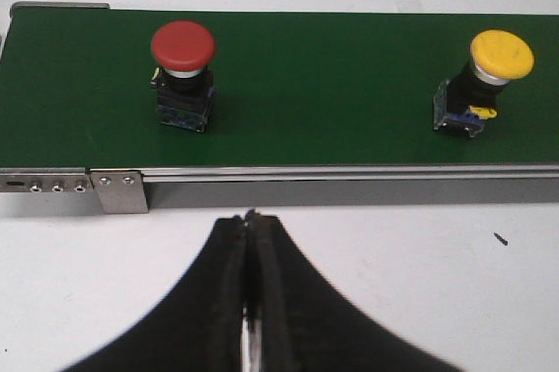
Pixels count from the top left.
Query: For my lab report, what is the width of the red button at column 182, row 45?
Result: Approximately 3.8 cm
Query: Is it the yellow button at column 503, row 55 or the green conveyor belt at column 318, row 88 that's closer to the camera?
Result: The yellow button
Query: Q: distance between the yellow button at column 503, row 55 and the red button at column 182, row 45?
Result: Approximately 20.3 cm
